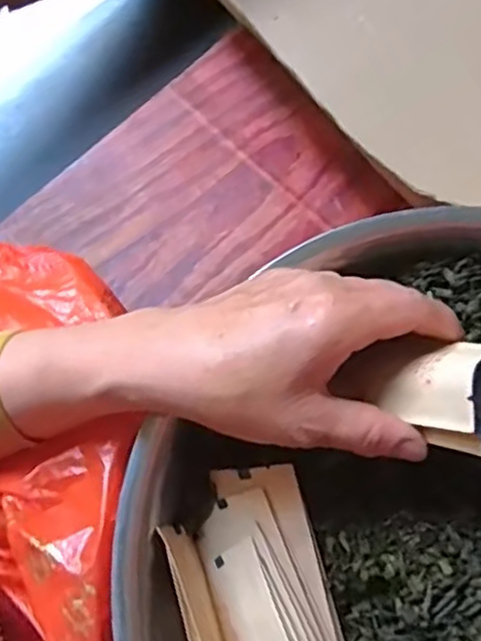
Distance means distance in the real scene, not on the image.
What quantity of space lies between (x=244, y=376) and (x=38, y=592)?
0.136m

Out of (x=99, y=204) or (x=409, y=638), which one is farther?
(x=99, y=204)

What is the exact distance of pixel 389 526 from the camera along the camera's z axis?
35.3 cm

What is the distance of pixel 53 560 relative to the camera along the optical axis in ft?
1.060

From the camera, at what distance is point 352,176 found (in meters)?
0.485

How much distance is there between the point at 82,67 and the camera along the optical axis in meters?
1.066

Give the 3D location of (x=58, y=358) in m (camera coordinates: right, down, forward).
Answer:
(-0.082, 0.016, 0.316)

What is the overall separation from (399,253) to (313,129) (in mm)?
157

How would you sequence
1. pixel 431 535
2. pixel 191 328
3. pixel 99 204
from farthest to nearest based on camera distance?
pixel 99 204, pixel 431 535, pixel 191 328

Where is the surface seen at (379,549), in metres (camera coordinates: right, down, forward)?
(0.067, 0.109, 0.352)

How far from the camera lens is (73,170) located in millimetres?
487

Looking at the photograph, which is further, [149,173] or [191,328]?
[149,173]

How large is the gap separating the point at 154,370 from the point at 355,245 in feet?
0.441

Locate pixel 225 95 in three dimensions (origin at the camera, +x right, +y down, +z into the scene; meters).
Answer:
(-0.011, -0.167, 0.500)

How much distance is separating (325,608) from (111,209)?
281mm

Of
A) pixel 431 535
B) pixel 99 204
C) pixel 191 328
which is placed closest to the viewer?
pixel 191 328

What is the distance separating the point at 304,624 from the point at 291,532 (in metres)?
0.041

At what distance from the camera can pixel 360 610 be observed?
1.206ft

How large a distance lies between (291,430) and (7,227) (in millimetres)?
274

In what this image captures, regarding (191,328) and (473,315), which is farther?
(473,315)

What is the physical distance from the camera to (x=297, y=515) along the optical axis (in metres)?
0.357

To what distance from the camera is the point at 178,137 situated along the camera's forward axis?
490mm

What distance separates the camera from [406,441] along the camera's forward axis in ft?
1.030
